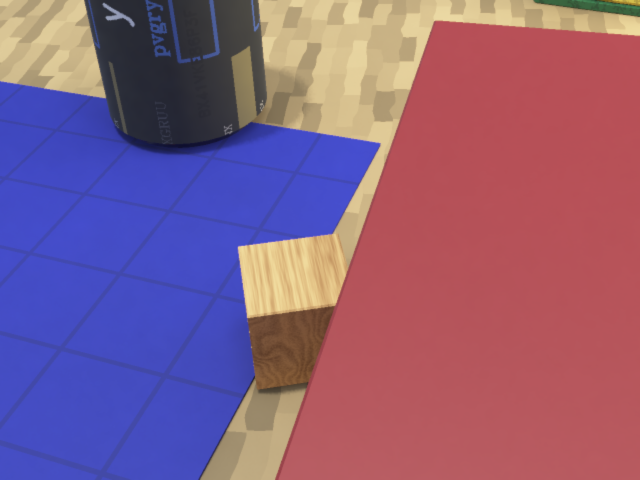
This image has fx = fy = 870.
1. Which object has the greater depth, the point at (590, 316) or the block at (290, 304)?
A: the block at (290, 304)
B: the point at (590, 316)
A: the block at (290, 304)
2. Depth of the point at (369, 445) from the viewer?
A: 149 mm
B: 72 mm
C: 310 mm
A: 149 mm
3. How much distance separates the camera from the point at (474, 430)?
A: 72 mm
B: 655 mm
C: 314 mm
D: 151 mm
D: 151 mm
4. is the point at (302, 220) closer than 200 mm to the camera
A: No
B: Yes
A: No
5. Camera-wise, the point at (426, 362) or the point at (112, 50), which is closer?
A: the point at (112, 50)
B: the point at (426, 362)
B: the point at (426, 362)
6. Find the distance between the block at (290, 304) and the point at (426, 362).
A: 107 mm
B: 162 mm
A: 107 mm
7. Distance, the point at (24, 415) to the point at (369, 445)?
A: 169 mm
B: 356 mm
A: 169 mm
